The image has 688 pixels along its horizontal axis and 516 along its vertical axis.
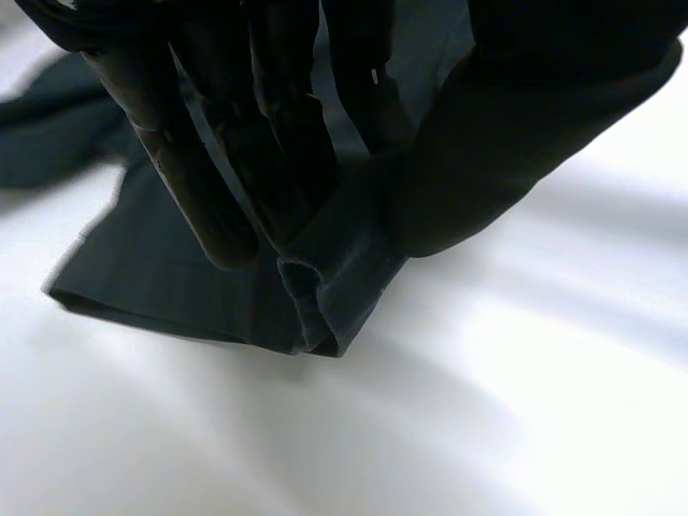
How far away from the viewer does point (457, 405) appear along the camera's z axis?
0.234 meters

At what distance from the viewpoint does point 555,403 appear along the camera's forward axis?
0.741ft

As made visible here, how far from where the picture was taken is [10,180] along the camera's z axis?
1.240 ft

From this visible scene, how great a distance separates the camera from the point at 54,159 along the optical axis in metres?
0.383

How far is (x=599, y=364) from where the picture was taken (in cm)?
23.0

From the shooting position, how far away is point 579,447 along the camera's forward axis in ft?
0.704

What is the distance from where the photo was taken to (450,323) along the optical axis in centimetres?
25.4
